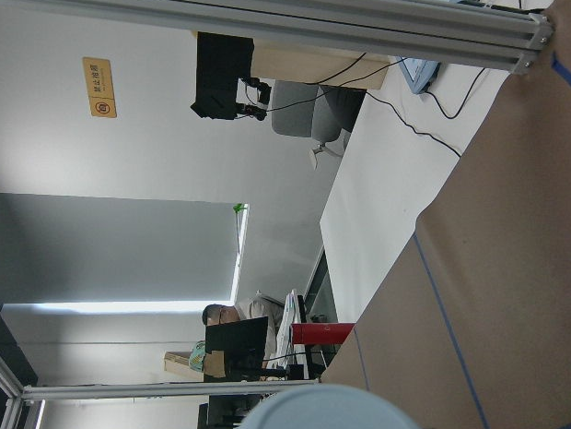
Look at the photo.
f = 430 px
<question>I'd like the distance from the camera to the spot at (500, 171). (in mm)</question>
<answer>~599 mm</answer>
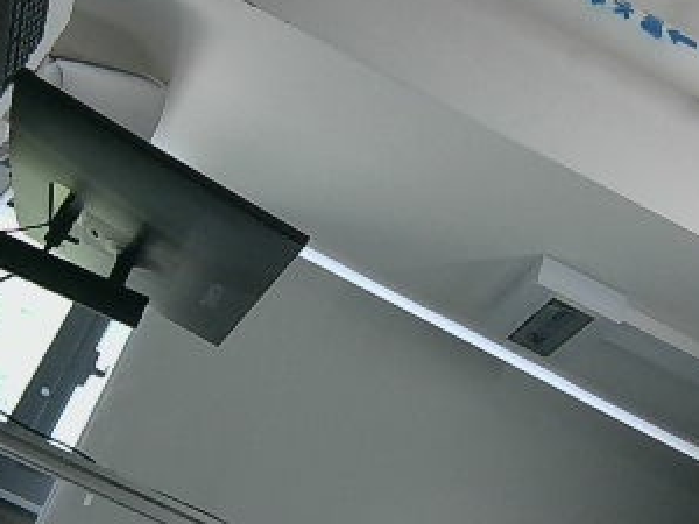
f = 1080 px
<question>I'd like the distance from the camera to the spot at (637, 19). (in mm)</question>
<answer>~2549 mm</answer>
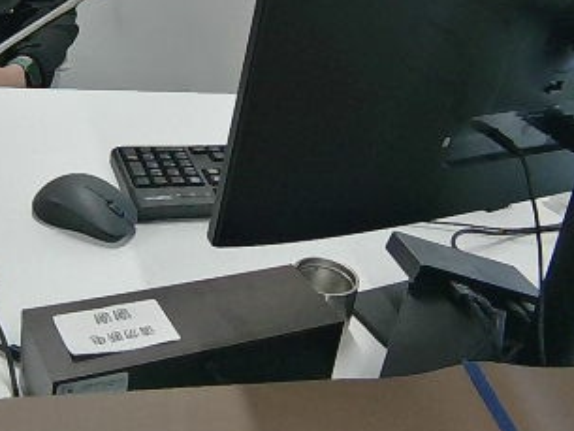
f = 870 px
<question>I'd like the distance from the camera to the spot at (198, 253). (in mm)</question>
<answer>~837 mm</answer>
